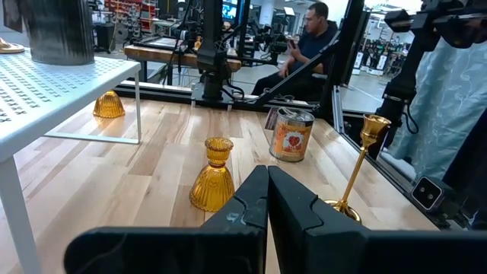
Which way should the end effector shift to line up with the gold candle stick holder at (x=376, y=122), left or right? right
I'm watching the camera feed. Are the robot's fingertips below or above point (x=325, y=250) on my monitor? above
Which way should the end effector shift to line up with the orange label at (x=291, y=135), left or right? right
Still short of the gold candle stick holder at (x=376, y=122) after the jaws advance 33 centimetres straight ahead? no
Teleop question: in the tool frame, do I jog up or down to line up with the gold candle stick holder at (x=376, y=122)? down
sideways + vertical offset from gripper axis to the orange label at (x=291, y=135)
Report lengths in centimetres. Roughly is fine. 8 to the right; 11 down
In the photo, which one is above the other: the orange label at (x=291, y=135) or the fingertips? the orange label at (x=291, y=135)
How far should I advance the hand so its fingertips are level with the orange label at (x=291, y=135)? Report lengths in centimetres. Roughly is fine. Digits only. 36
